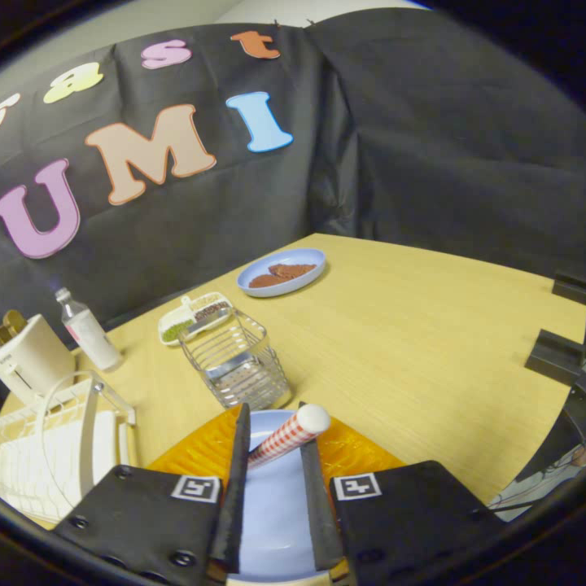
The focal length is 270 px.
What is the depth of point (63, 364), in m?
0.42
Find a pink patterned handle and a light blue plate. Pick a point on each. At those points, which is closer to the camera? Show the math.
Pink patterned handle: pixel (305, 424), depth: about 8.8 cm
Light blue plate: pixel (301, 255), depth: about 63.5 cm
Comparison: 8.8 < 63.5
Closer: pink patterned handle
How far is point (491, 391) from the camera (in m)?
0.19
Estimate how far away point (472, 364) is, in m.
0.23
